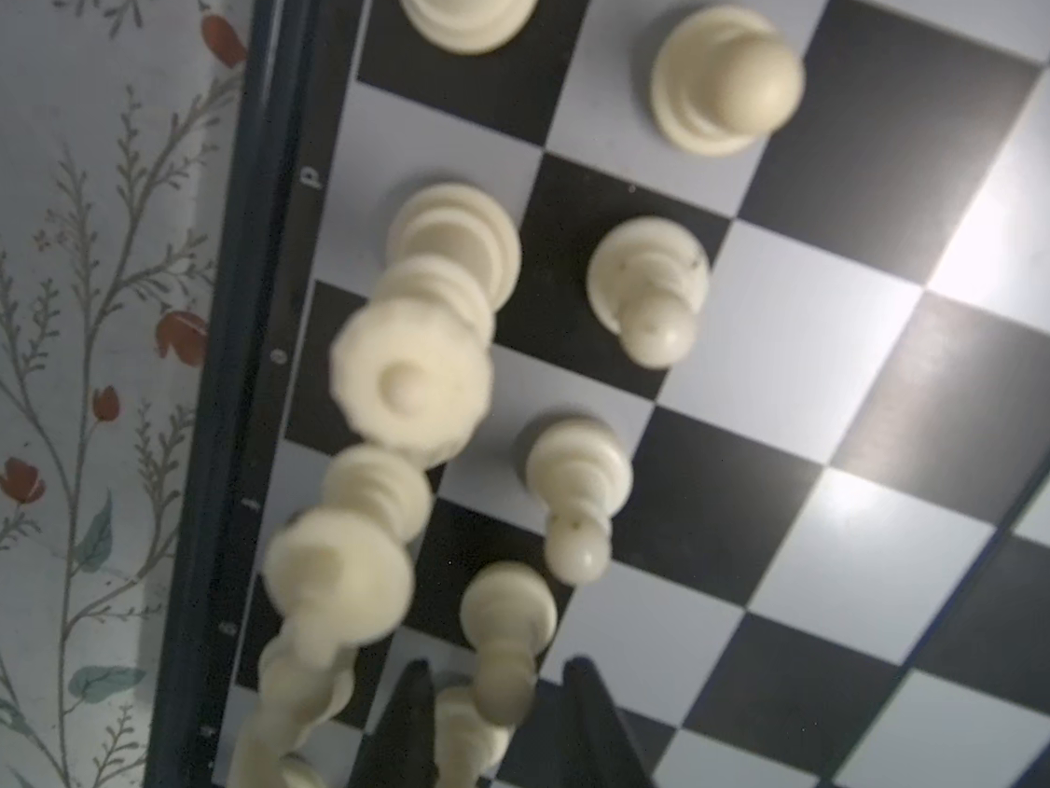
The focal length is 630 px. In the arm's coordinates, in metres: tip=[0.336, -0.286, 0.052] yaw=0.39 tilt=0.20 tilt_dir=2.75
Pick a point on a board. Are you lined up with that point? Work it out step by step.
Board: pixel (988, 599)
Spot straight below the gripper: (489, 701)
Error right in the image ≈ 0.077 m
Error up in the image ≈ 0.011 m
Image right, in the arm's axes = (cos(yaw), sin(yaw)) = (cos(0.39), sin(0.39)) = (0.925, 0.380)
Image up, in the arm's axes = (-sin(yaw), cos(yaw)) = (-0.380, 0.925)
Move = error right · image right + error up · image up = 0.077 · (0.925, 0.380) + 0.011 · (-0.380, 0.925) = (0.067, 0.039) m
Target = tip + move = (0.336, -0.286) + (0.067, 0.039) = (0.403, -0.247) m
Distance to move = √(0.067² + 0.039²) = 0.078 m
Lined up (within 0.02 m)? 0.078 ≥ 0.02, so no
